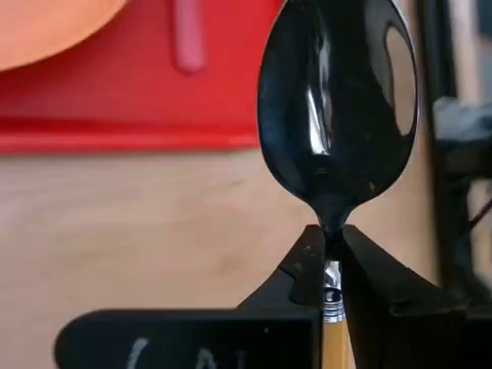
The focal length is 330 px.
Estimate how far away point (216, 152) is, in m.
0.26
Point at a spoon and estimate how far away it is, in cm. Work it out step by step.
Position in the image: (336, 124)
Edge pixels: (258, 124), (415, 124)
Size in pixels = 415 - 258 = 157 px
Actual size ~ 4.7 cm
Distance from the camera = focal length * actual size / size in pixels = 330 * 4.7 / 157 = 9.9 cm
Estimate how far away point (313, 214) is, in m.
0.32
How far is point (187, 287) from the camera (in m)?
0.24
